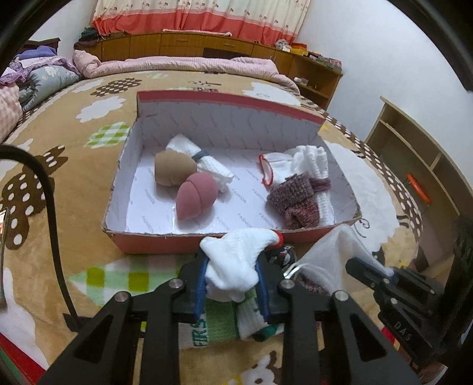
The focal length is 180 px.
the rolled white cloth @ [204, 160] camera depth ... 20.8 centimetres.
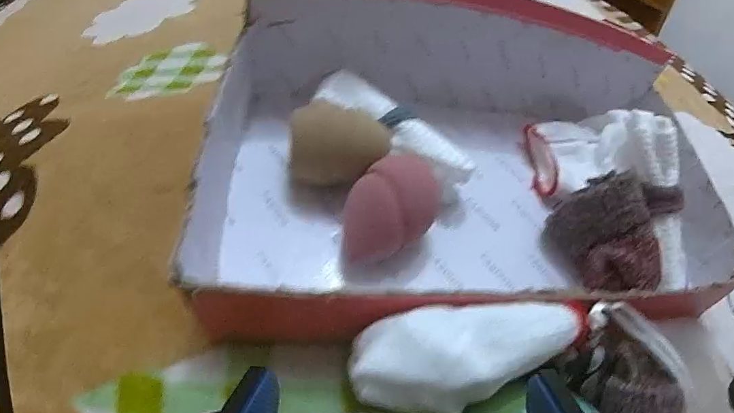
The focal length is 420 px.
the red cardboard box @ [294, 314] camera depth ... 14.0 centimetres.
